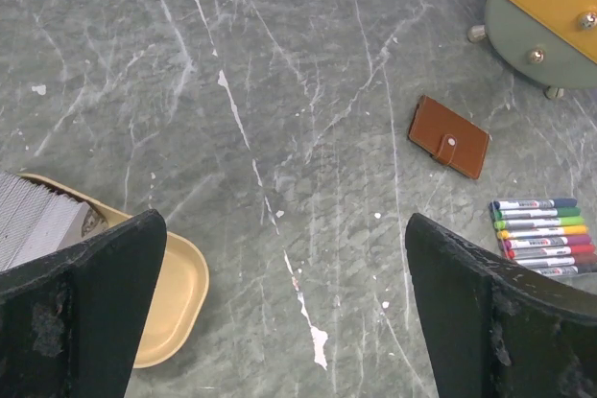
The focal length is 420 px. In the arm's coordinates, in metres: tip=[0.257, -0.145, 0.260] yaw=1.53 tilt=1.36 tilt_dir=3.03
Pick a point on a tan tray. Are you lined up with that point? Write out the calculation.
Tan tray: at (172, 292)
Spot straight below the gripper: (204, 303)
Offset right in the picture ≈ -0.025 m
Offset up in the picture ≈ 0.012 m
Picture right, in the arm's axes = (cos(yaw), sin(yaw)) = (cos(1.53), sin(1.53)) = (0.041, 0.999)
Picture up, in the arm's axes = (-sin(yaw), cos(yaw)) = (-0.999, 0.041)
Move = offset right × picture right + offset up × picture up = -0.025 × (0.041, 0.999) + 0.012 × (-0.999, 0.041) = (-0.013, -0.024) m
New position = tip + move = (0.257, -0.145) + (-0.013, -0.024) = (0.244, -0.169) m
Distance to move = √((-0.013)² + (-0.024)²) = 0.027 m
Lined up (within 0.02 m)? 0.027 ≥ 0.02, so no
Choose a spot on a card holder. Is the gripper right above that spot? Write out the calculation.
Card holder: at (448, 136)
Spot straight below the gripper: (204, 303)
Offset right in the picture ≈ 0.277 m
Offset up in the picture ≈ 0.221 m
Picture right, in the arm's axes = (cos(yaw), sin(yaw)) = (cos(1.53), sin(1.53)) = (0.041, 0.999)
Picture up, in the arm's axes = (-sin(yaw), cos(yaw)) = (-0.999, 0.041)
Move = offset right × picture right + offset up × picture up = 0.277 × (0.041, 0.999) + 0.221 × (-0.999, 0.041) = (-0.209, 0.286) m
New position = tip + move = (0.257, -0.145) + (-0.209, 0.286) = (0.048, 0.141) m
Distance to move = √((-0.209)² + 0.286²) = 0.354 m
Lined up (within 0.02 m)? 0.354 ≥ 0.02, so no
